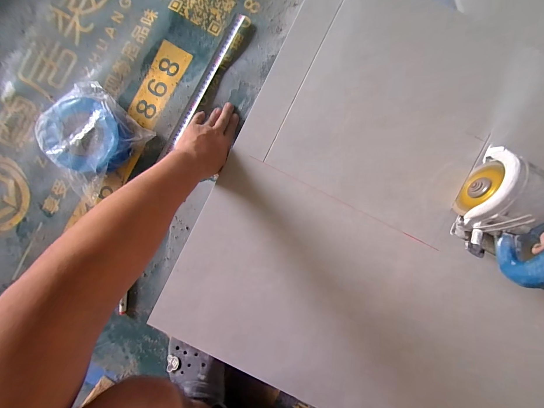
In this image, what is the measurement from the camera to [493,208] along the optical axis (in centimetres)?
33.9

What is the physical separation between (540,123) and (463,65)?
0.182m

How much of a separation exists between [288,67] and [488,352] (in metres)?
0.641

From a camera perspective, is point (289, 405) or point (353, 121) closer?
point (353, 121)

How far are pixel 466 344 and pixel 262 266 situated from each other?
0.410 m

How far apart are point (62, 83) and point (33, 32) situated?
133 millimetres

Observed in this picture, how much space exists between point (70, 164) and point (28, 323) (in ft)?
1.318

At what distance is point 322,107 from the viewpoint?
410mm

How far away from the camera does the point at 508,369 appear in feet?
1.420

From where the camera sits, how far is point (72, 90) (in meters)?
0.452

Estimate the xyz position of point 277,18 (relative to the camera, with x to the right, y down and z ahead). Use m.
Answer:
(0.011, -0.373, 0.472)

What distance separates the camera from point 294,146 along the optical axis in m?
0.420

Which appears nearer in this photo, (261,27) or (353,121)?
(353,121)

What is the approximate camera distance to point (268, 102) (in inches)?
16.38

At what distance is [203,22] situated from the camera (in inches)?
18.61

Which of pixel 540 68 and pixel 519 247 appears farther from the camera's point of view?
pixel 540 68

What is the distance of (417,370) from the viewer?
42.7 centimetres

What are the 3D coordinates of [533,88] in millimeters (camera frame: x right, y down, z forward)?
(460, -204, 412)

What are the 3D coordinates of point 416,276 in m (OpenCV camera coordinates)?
(0.260, 0.131, 0.423)

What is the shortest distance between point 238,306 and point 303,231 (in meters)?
0.180

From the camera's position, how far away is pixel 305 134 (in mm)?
417
